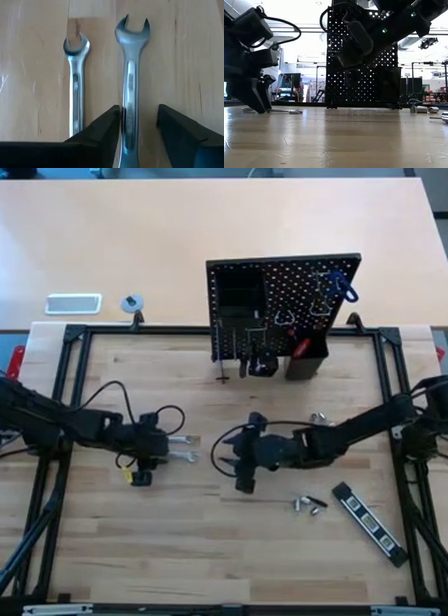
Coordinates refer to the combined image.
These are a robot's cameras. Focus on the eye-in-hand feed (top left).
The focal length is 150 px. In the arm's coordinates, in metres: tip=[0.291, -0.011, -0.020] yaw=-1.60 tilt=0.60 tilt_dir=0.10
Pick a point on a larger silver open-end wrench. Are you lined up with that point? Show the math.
Larger silver open-end wrench: pixel (130, 79)
Where the gripper would land, going straight down: (141, 111)
Error right in the image: about -0.007 m
Error up in the image: about 0.020 m
Image right, in the arm's axes = (cos(yaw), sin(yaw)) = (cos(-1.60), sin(-1.60)) = (-0.029, -1.000)
Image up, in the arm's axes = (-sin(yaw), cos(yaw)) = (1.000, -0.029)
Move = error right * image right + error up * image up = -0.007 * (-0.029, -1.000) + 0.020 * (1.000, -0.029) = (0.020, 0.006) m
Goal = tip + move = (0.291, -0.011) + (0.020, 0.006) = (0.311, -0.005) m
Length of the move = sqrt(0.020^2 + 0.006^2) = 0.021 m
Lined up (within 0.02 m)? 0.021 >= 0.02, so no
